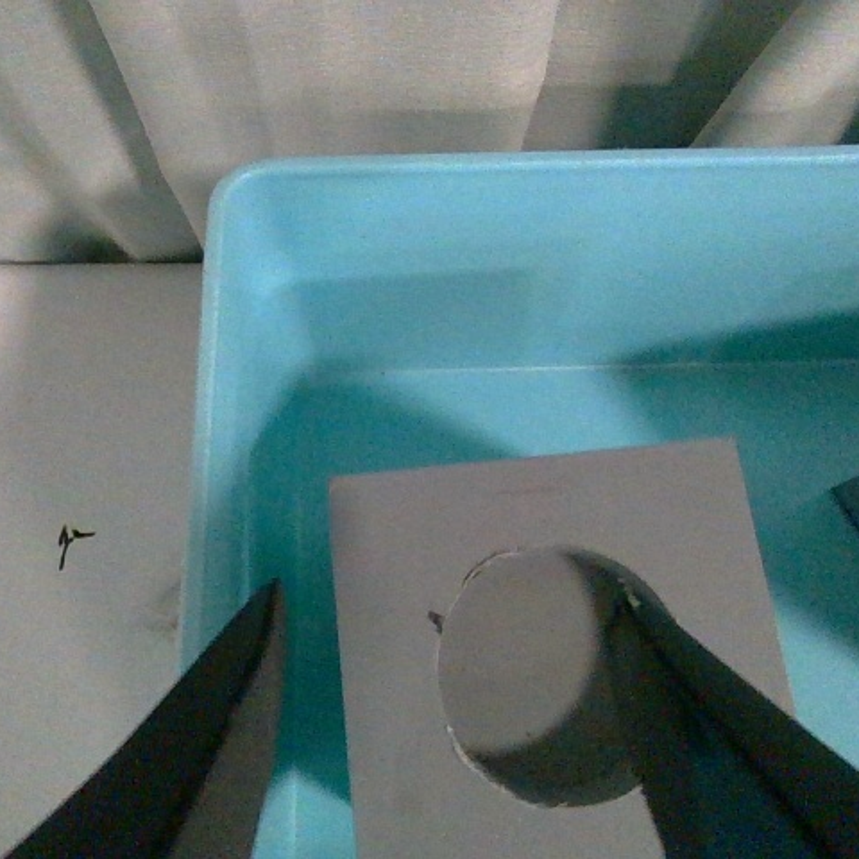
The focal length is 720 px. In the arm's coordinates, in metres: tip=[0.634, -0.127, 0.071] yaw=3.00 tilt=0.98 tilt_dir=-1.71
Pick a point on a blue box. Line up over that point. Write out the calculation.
Blue box: pixel (441, 308)
Going straight down, the gripper lands at: (402, 657)
Error right in the picture ≈ 0.015 m
Error up in the picture ≈ 0.111 m
Picture right, in the arm's axes = (cos(yaw), sin(yaw)) = (cos(3.00), sin(3.00)) = (-0.990, 0.141)
Picture up, in the arm's axes = (-sin(yaw), cos(yaw)) = (-0.141, -0.990)
Move = error right × picture right + error up × picture up = 0.015 × (-0.990, 0.141) + 0.111 × (-0.141, -0.990) = (-0.031, -0.108) m
Target = tip + move = (0.634, -0.127) + (-0.031, -0.108) = (0.603, -0.235) m
Length of the move = √((-0.031)² + (-0.108)²) = 0.112 m
Lined up to begin with (within 0.02 m)? 0.112 ≥ 0.02, so no
